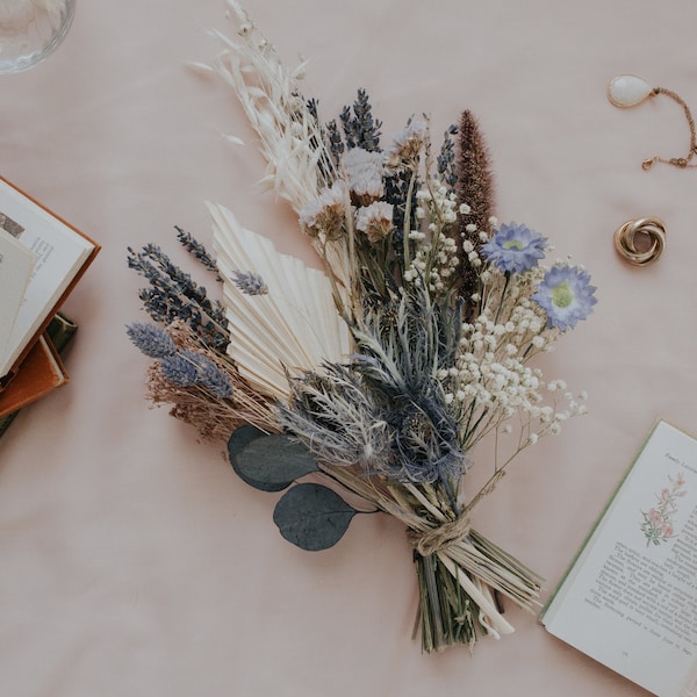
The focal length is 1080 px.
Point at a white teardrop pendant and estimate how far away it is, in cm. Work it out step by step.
Location: (629, 91)
Edge pixels: (608, 92), (653, 90)
Span in the image = √((653 − 608)² + (92 − 90)²) = 45 px
True span ≈ 2.8 cm
Distance from the camera = focal length × true span ÷ span in the image = 1080 × 2.8 ÷ 45 = 67.2 cm
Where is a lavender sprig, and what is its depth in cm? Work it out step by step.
Location: (178, 296)
Edge pixels: (128, 248), (227, 344)
Span in the image = √((227 − 128)² + (344 − 248)²) = 138 px
True span ≈ 8.3 cm
Distance from the camera = focal length × true span ÷ span in the image = 1080 × 8.3 ÷ 138 = 65.0 cm
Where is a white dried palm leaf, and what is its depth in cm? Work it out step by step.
Location: (278, 310)
Edge pixels: (213, 203), (306, 368)
Span in the image = √((306 − 213)² + (368 − 203)²) = 189 px
True span ≈ 10.9 cm
Distance from the camera = focal length × true span ÷ span in the image = 1080 × 10.9 ÷ 189 = 62.3 cm
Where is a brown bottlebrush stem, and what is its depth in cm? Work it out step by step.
Location: (473, 194)
Edge pixels: (468, 299), (473, 115)
Span in the image = √((473 − 468)² + (299 − 115)²) = 184 px
True span ≈ 11.2 cm
Distance from the camera = focal length × true span ÷ span in the image = 1080 × 11.2 ÷ 184 = 65.7 cm
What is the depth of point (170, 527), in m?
0.677
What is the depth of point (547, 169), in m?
0.684
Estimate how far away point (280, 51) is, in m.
0.691
